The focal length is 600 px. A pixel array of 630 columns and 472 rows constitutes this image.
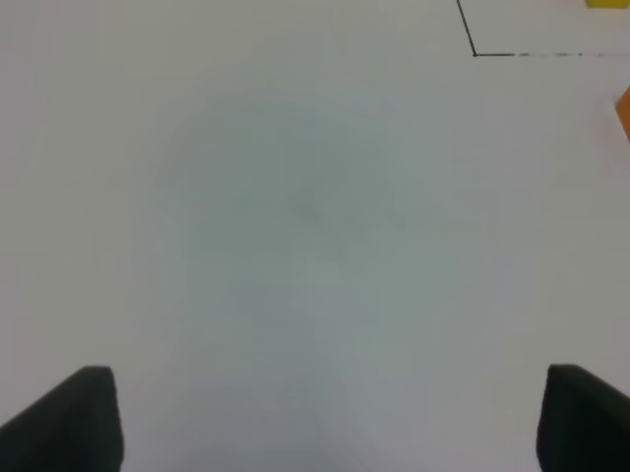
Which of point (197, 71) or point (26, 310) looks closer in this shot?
point (26, 310)

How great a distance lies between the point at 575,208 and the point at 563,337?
10.2 cm

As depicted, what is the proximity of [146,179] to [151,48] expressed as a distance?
126 mm

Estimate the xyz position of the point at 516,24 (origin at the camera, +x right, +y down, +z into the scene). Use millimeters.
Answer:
(169, -186, 520)

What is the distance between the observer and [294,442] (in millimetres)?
327

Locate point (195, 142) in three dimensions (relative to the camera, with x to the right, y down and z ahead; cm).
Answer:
(-9.0, -7.0, 42.9)

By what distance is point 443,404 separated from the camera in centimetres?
34.4

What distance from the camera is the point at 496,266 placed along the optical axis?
15.56 inches

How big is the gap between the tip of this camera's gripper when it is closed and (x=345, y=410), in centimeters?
22.5

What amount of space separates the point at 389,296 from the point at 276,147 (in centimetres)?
13.9

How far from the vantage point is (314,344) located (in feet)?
1.172

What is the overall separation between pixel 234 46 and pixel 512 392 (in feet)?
1.082

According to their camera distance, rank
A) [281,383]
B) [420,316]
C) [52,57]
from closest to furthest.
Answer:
[281,383] < [420,316] < [52,57]

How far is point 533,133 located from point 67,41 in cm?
36.6

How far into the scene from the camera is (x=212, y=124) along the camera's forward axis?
17.25 inches

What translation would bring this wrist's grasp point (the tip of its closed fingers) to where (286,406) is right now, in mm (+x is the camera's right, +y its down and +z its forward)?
(-22, 64, 213)

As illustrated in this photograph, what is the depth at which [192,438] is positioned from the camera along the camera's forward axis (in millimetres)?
324

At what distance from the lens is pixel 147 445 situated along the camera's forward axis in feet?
1.051

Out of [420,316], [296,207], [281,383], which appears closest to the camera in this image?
[281,383]

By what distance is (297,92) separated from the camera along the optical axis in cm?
46.0

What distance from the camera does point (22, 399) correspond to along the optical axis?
327 millimetres

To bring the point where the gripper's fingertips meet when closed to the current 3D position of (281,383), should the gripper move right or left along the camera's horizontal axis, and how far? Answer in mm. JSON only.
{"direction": "left", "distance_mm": 26}

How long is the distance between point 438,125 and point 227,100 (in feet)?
0.526

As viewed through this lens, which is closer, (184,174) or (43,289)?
(43,289)

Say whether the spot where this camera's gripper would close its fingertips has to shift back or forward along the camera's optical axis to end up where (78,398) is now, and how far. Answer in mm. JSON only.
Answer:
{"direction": "back", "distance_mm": 21}

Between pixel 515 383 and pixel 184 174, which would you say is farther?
pixel 184 174

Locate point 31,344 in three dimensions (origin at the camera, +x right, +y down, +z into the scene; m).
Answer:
(-0.165, 0.060, 0.344)
